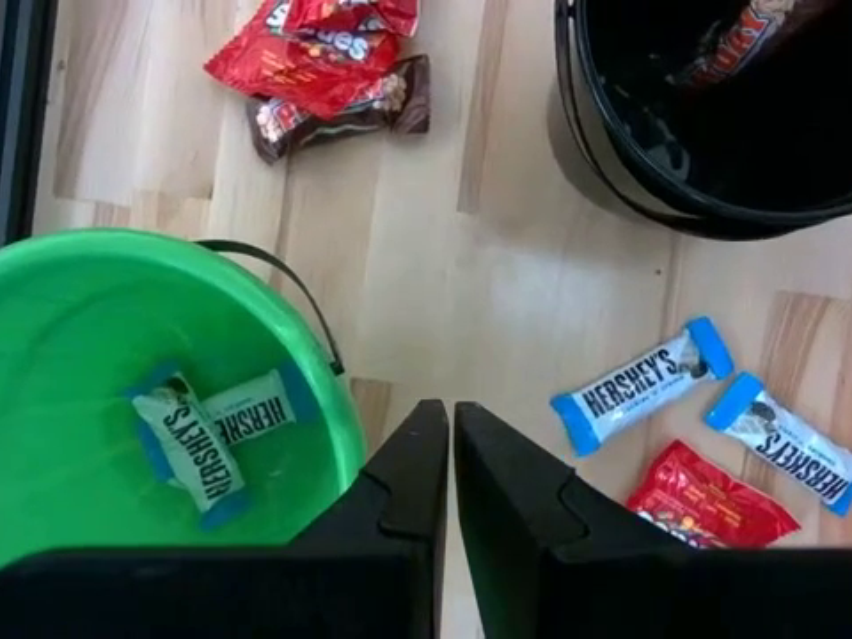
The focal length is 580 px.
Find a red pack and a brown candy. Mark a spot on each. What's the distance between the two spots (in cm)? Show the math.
Red pack: pixel (313, 70), depth: about 29.1 cm
Brown candy: pixel (391, 103), depth: about 29.0 cm
Gap in the image plane: about 4.3 cm
Depth gap = 29.1 - 29.0 = 0.1 cm
Distance = sqrt(gap in the image plane^2 + depth gap^2) = sqrt(4.3^2 + 0.1^2) = 4.3 cm
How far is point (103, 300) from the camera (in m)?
0.230
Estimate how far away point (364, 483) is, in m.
0.071
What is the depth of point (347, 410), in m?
0.178
